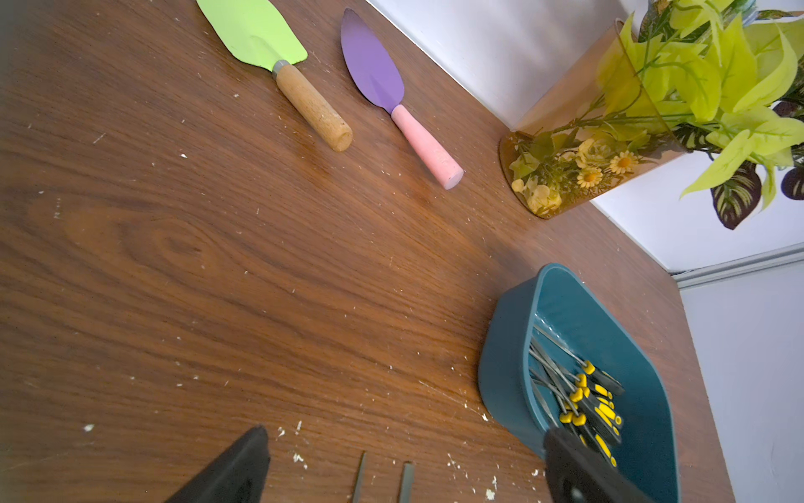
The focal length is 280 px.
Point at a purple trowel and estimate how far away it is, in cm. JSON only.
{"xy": [369, 63], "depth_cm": 31.8}
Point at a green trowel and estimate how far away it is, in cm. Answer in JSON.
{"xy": [249, 25], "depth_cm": 25.2}
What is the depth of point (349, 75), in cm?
30.7
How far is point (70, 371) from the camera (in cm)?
14.1
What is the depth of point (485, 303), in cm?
31.4
